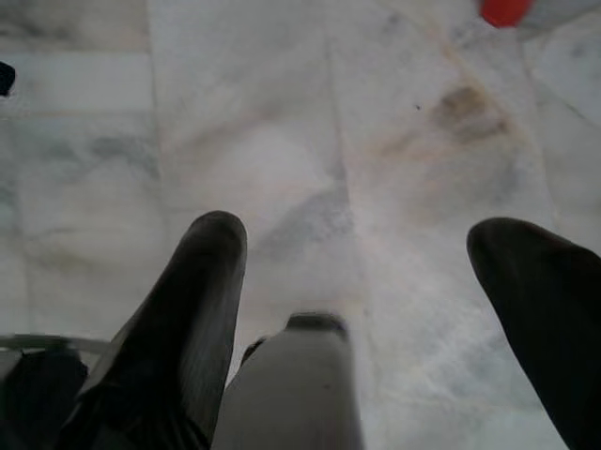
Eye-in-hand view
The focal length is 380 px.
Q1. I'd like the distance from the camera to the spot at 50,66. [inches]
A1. I'd estimate 29.1 inches.

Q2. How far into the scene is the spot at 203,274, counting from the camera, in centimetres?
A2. Around 7.4 centimetres.

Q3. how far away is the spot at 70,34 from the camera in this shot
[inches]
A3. About 29.1 inches.

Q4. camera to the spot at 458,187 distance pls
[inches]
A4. I'd say 24.1 inches.

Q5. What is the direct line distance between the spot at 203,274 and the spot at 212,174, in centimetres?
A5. ~59.8 centimetres

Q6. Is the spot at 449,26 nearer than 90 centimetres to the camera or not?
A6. Yes

